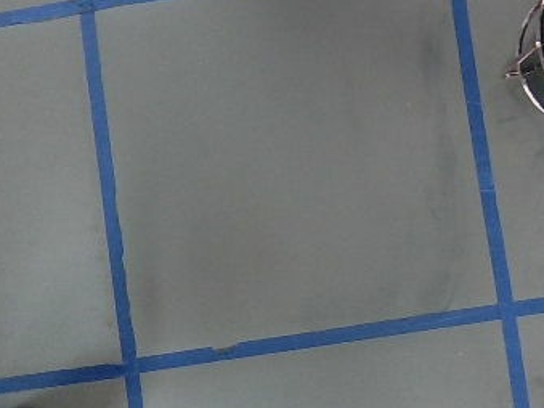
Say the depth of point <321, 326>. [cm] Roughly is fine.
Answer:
roughly 48 centimeters
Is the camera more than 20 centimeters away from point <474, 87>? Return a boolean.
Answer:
true
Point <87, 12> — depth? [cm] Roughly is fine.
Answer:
roughly 50 centimeters
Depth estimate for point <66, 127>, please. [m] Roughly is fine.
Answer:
roughly 0.50 meters
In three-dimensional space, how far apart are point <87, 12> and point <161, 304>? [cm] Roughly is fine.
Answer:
roughly 20 centimeters
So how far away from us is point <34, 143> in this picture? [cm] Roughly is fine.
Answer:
roughly 51 centimeters
